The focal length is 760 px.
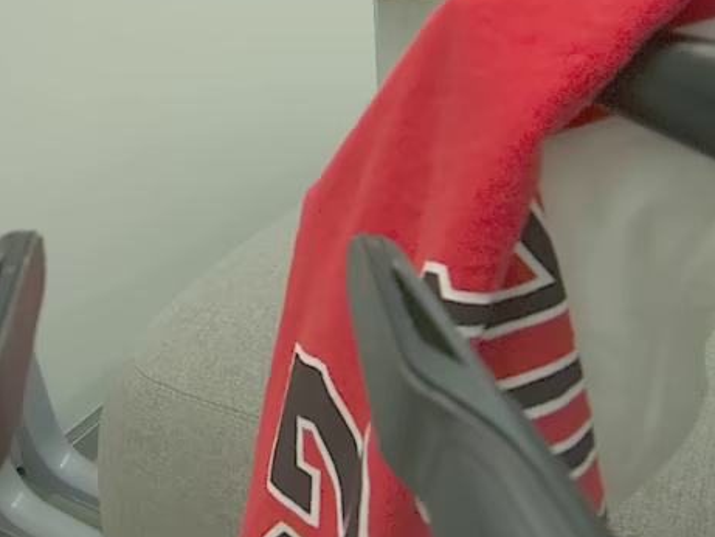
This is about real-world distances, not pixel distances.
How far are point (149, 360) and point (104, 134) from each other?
0.374 m

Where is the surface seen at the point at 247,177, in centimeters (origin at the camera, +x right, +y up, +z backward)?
(-15.0, 12.6, -105.7)

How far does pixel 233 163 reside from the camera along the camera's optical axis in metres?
1.022

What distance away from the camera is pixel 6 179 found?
68.5 centimetres

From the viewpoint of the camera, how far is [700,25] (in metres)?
0.148

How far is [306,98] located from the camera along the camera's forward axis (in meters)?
1.173

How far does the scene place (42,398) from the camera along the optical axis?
75.2 centimetres

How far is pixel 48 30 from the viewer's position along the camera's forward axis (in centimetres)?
69.6

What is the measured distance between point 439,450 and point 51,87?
0.725 m

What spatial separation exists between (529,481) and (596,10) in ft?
0.300

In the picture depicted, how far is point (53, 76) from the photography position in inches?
28.11

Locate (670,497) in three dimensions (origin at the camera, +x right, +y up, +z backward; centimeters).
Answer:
(13.7, -10.2, -39.0)

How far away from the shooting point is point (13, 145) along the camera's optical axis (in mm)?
682

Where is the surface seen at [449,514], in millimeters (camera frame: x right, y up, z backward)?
(9, -25, -85)

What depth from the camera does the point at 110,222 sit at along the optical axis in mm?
828

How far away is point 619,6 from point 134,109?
762 mm
